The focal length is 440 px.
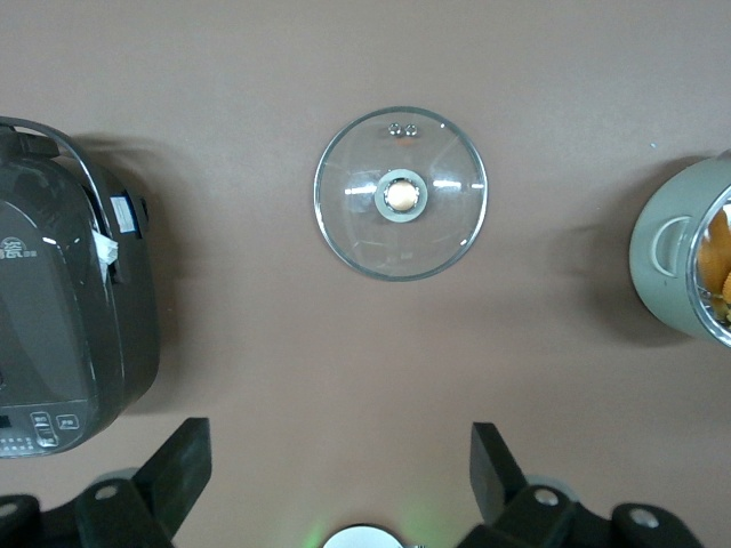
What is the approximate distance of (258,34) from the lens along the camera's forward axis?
0.582m

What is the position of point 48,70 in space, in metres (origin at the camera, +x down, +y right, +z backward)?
(-0.282, -0.433, -0.593)

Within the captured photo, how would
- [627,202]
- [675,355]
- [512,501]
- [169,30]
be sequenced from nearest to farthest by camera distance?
1. [512,501]
2. [169,30]
3. [627,202]
4. [675,355]

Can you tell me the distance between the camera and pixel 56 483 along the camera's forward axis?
2.367 ft

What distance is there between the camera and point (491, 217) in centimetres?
62.6

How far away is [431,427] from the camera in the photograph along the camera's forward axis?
2.271ft

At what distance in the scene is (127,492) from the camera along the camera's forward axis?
0.342 feet

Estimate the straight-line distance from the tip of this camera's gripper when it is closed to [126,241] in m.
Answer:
0.471

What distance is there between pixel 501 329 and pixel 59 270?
56.3 cm

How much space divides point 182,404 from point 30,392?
0.771 ft

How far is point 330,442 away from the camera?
2.295 feet

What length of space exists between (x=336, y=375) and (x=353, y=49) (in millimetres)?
461

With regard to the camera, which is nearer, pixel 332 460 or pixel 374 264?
pixel 374 264

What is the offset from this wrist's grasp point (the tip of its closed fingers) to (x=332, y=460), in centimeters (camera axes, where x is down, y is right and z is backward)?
(22.9, -4.7, -54.2)

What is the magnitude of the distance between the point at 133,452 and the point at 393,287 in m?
0.499

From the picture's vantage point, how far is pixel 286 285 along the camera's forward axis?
0.650 meters

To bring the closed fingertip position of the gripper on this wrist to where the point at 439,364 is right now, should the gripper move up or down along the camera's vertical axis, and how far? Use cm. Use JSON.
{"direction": "down", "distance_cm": 6.8}

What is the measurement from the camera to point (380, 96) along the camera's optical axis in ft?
1.953

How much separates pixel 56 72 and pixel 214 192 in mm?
259

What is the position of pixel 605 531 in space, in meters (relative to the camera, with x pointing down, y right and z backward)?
(0.057, 0.054, -0.099)

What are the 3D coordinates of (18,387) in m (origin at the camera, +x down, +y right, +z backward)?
(0.119, -0.382, -0.479)

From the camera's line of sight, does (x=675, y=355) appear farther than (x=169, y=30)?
Yes

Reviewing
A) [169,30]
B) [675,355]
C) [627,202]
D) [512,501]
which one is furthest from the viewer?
[675,355]

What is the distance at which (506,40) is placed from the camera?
0.579m

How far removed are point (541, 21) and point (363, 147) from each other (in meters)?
0.284

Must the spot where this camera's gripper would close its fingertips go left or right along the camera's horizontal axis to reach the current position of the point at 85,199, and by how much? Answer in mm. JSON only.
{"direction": "left", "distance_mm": 302}

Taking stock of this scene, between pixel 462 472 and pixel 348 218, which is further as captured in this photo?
pixel 462 472
